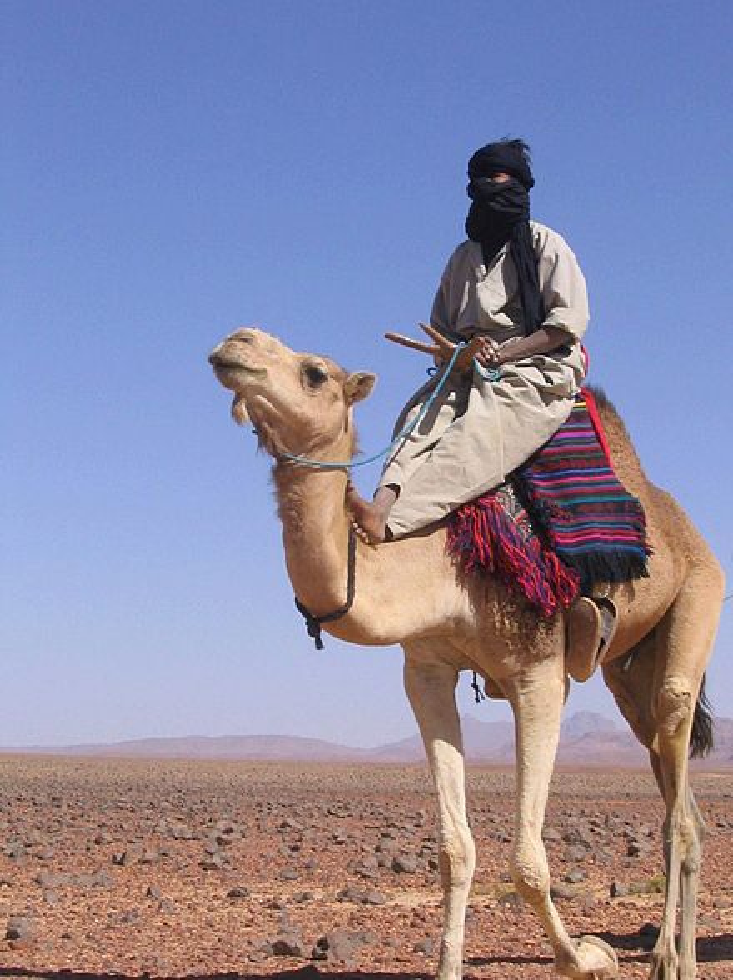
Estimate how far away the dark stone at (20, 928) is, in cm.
821.9
